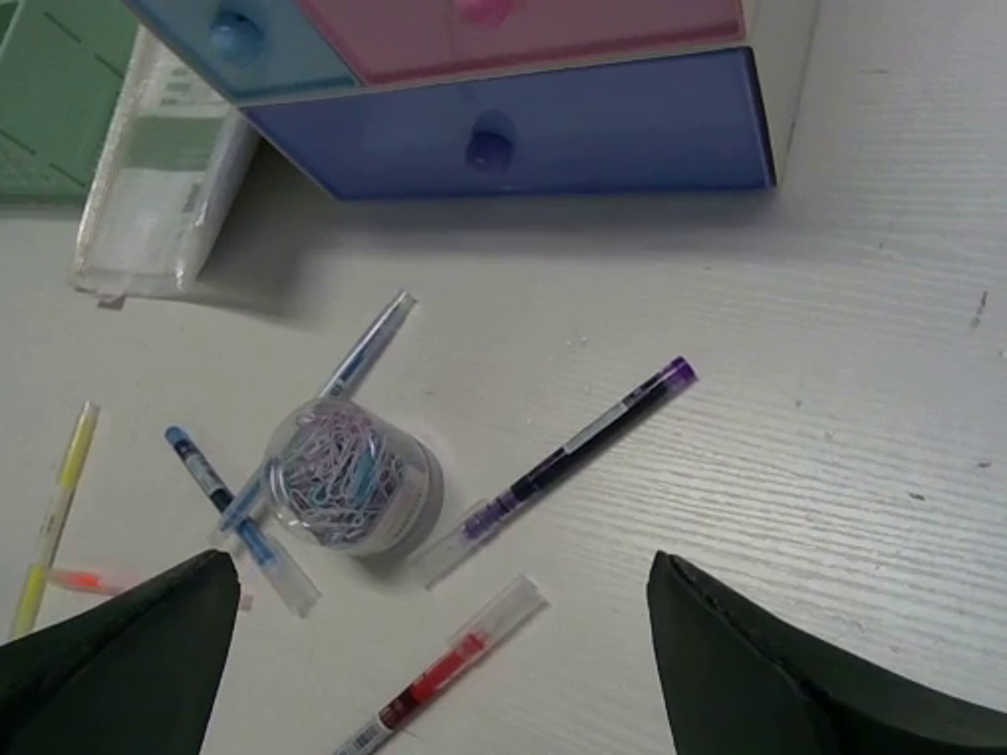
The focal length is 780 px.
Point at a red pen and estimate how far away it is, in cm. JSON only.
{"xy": [521, 599], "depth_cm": 31.1}
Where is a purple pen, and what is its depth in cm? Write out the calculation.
Pixel: (485, 519)
Edge pixels: (418, 573), (685, 364)
Size in the image = sqrt((685 - 418)^2 + (573 - 364)^2) = 339 px
True size ≈ 14.0 cm
Depth = focal length * true size / size in the image = 780 * 14.0 / 339 = 32.2 cm
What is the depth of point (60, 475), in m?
0.462
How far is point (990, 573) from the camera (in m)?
0.241
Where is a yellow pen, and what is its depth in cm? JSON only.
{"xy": [74, 455], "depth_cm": 46.2}
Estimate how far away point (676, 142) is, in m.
0.294
